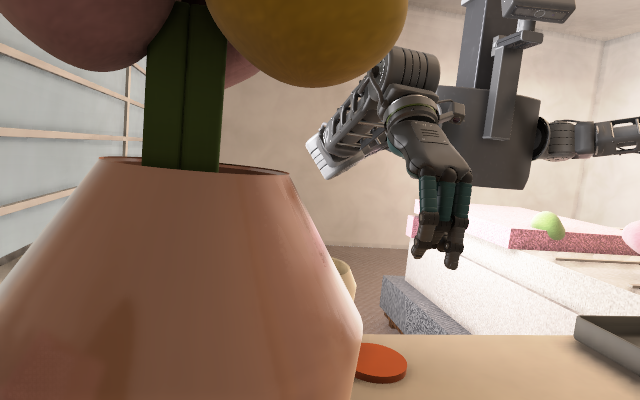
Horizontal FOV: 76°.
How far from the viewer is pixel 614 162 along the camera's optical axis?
466.6 centimetres

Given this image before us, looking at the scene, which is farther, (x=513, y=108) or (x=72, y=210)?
(x=513, y=108)

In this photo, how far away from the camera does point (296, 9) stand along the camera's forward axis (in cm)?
15.2

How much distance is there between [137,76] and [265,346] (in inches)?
67.76

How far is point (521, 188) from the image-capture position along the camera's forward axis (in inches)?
46.61

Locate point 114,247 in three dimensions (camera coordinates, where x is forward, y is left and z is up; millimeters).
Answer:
(163, 82, -19)

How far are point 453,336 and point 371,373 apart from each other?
0.188 metres

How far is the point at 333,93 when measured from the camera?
434.0cm

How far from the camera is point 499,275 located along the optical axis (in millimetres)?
1615

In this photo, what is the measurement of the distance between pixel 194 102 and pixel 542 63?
18.078 ft

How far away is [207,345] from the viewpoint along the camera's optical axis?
0.501 ft

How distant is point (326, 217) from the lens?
4505 millimetres

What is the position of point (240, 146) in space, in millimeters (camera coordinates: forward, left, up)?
(4221, 824, 555)

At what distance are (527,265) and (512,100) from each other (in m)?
0.702

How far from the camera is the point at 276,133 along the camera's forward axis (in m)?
4.277

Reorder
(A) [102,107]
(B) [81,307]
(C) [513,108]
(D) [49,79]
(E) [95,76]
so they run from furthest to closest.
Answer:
1. (A) [102,107]
2. (E) [95,76]
3. (C) [513,108]
4. (D) [49,79]
5. (B) [81,307]

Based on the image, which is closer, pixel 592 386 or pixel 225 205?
pixel 225 205

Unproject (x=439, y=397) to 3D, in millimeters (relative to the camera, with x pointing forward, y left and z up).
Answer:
(415, -122, -201)

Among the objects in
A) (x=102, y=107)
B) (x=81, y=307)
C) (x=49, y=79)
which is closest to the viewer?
(x=81, y=307)

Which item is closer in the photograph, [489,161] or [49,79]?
[49,79]

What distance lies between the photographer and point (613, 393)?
45.7 cm

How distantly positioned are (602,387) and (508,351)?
4.09 inches

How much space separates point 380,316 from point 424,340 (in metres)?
2.188
